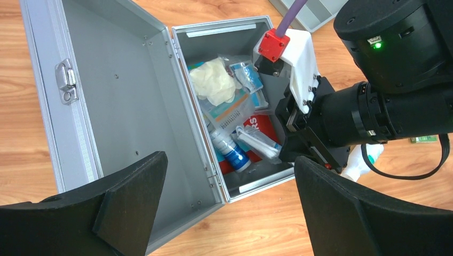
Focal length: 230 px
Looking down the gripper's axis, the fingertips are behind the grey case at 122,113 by 80 mm.
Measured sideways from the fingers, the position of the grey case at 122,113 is 112 mm to the left.
